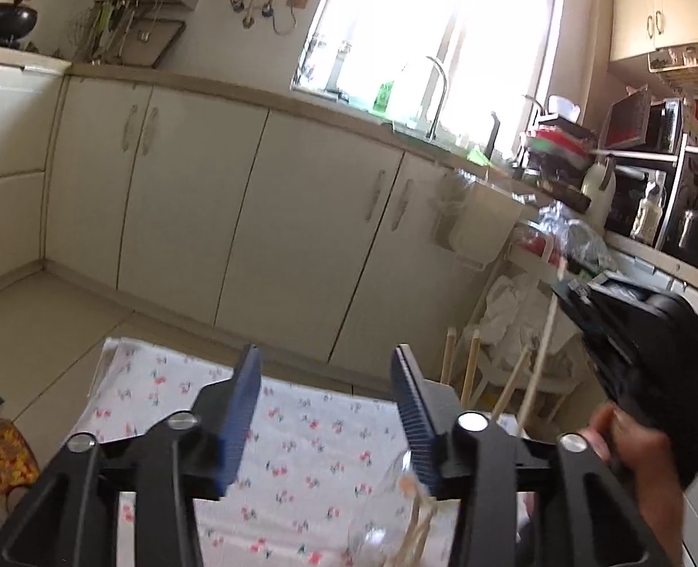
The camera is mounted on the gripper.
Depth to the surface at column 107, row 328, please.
It's 91.6cm away.

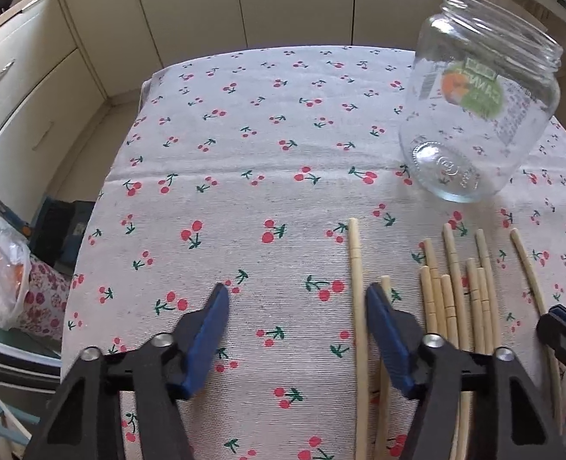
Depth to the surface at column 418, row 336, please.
It's 7.8cm away.

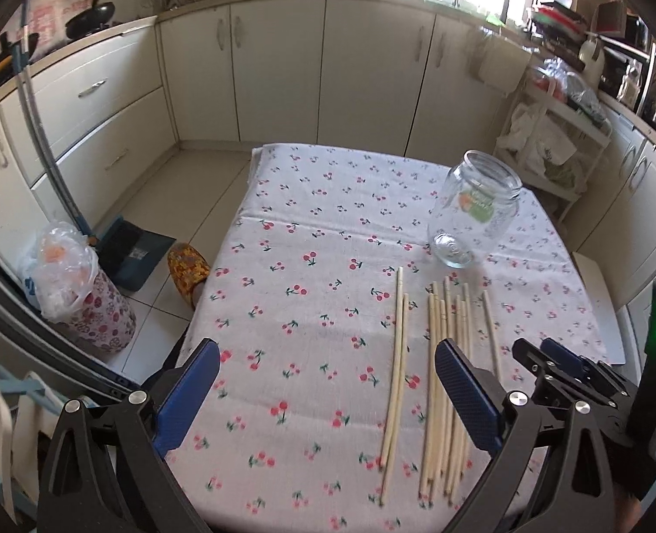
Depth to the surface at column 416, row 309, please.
It's 25.5cm away.

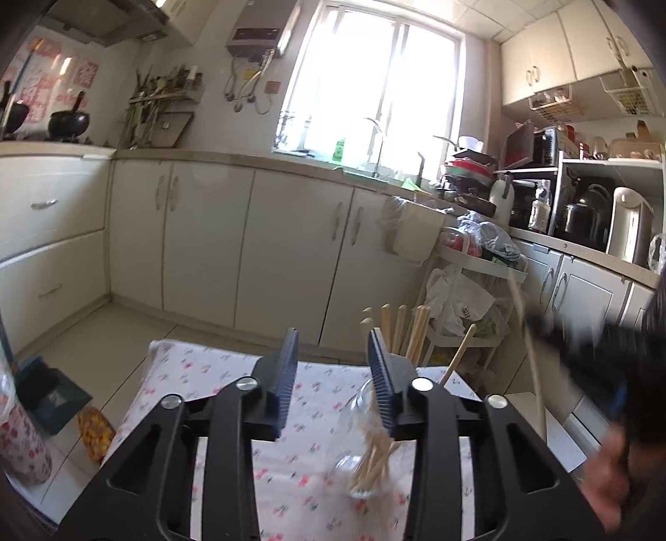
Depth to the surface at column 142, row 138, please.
It's 106.8cm away.

